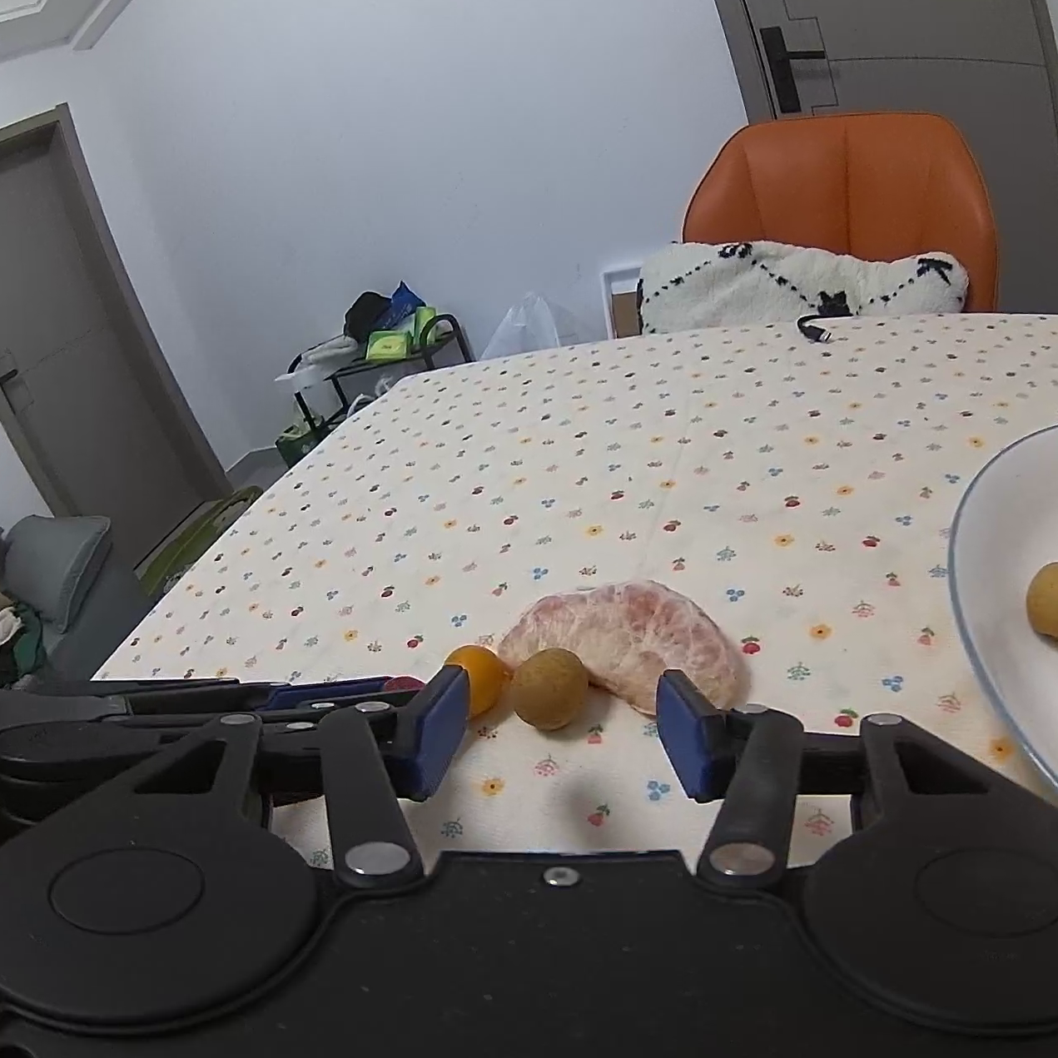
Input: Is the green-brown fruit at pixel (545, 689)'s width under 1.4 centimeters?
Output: Nope.
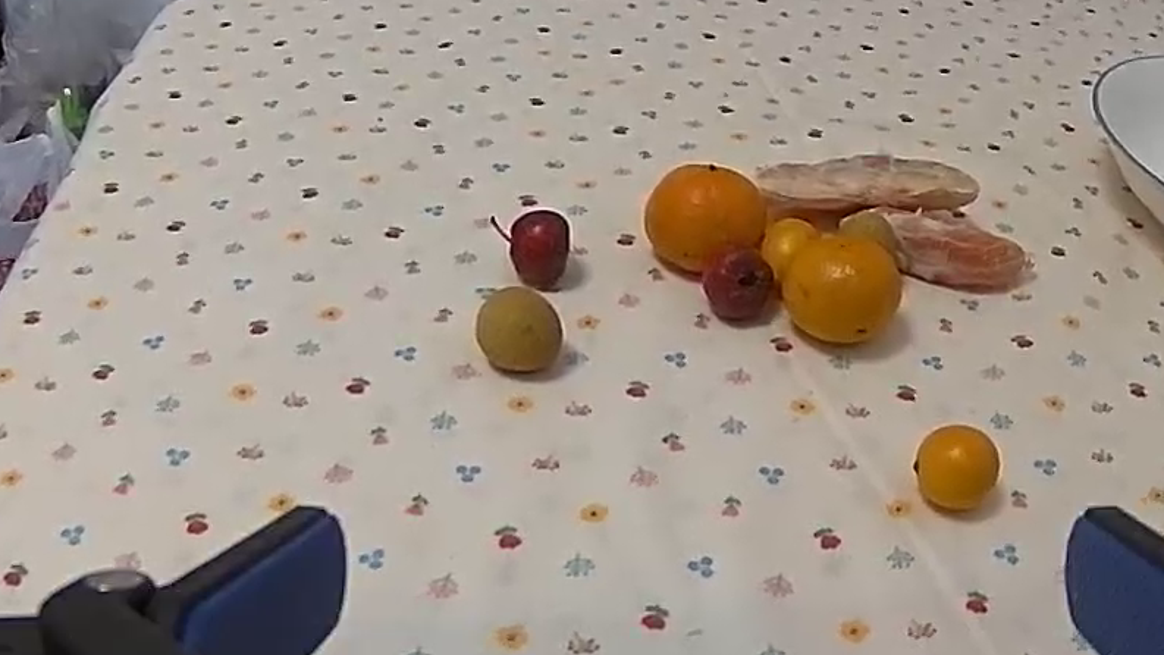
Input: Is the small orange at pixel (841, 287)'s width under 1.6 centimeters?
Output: Nope.
